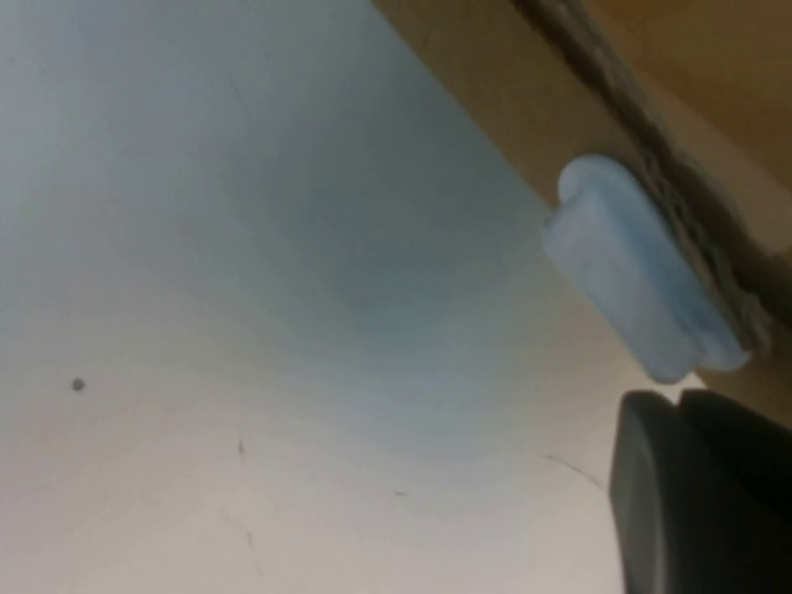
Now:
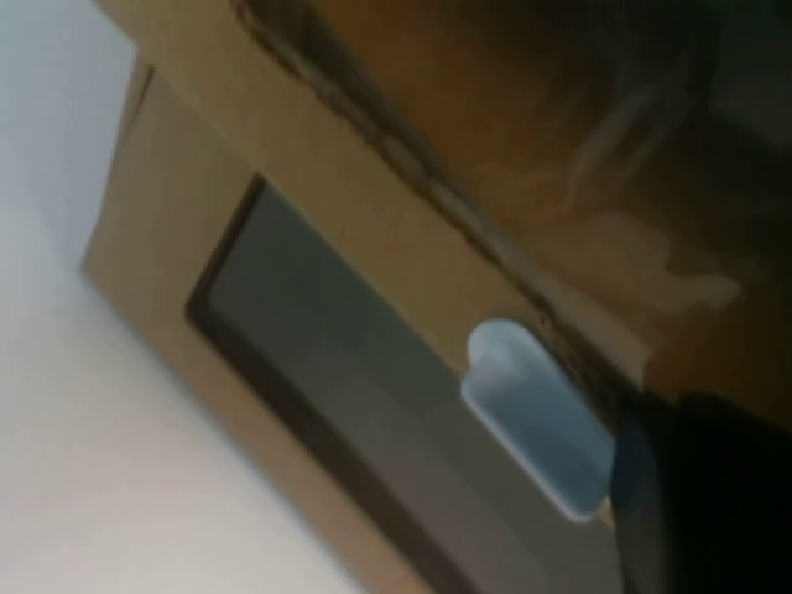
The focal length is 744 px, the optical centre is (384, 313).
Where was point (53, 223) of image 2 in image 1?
out of view
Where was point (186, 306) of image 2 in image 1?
out of view
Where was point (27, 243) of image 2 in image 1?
out of view
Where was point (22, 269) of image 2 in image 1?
out of view
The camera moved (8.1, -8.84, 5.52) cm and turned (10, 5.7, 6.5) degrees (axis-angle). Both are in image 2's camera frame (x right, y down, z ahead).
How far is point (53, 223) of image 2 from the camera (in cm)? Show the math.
Same point in image 1: out of view, so can't triangulate
Depth by eye ≈ 32.6 cm
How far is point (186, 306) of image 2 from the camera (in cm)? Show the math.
Same point in image 1: out of view, so can't triangulate
Depth by eye ≈ 27.7 cm
